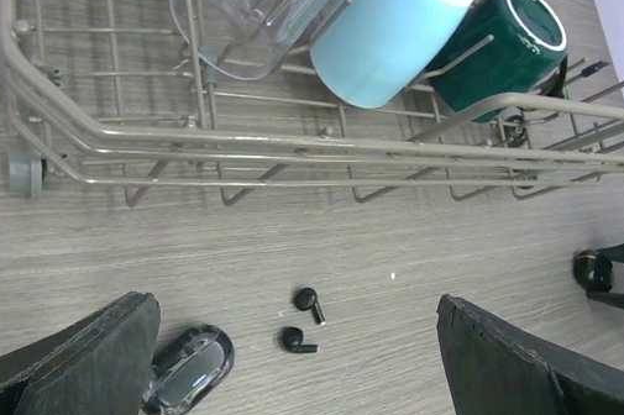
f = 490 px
<question>Robot, how far are your fingertips from the dish rack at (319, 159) in cm?</question>
<answer>Approximately 10.1 cm.</answer>
<question>the charging case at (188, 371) less than 7 cm from the end effector fingertips
(yes/no)</question>
<answer>No.</answer>
